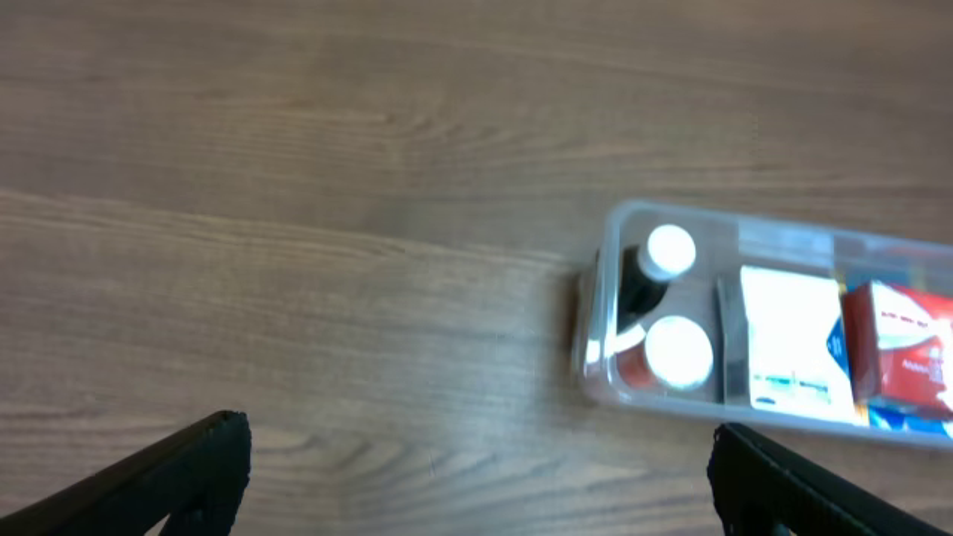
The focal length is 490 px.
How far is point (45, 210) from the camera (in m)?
0.388
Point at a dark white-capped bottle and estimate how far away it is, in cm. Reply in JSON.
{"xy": [660, 259], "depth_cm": 28.8}
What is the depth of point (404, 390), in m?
0.365
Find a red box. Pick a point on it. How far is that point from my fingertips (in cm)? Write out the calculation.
Where the fingertips would meet: pixel (473, 440), depth ≈ 9.5 cm
Red box: pixel (898, 319), depth ≈ 34.6 cm
Ahead = object depth − fingertip depth = 34.6 − 9.5 = 25.1 cm
Right of the fingertips ≈ 30.5 cm
Down from the fingertips ≈ 0.2 cm
Straight-line distance = √(ahead² + right² + down²) = √(25.1² + 30.5² + 0.2²) = 39.5 cm
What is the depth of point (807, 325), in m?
0.361
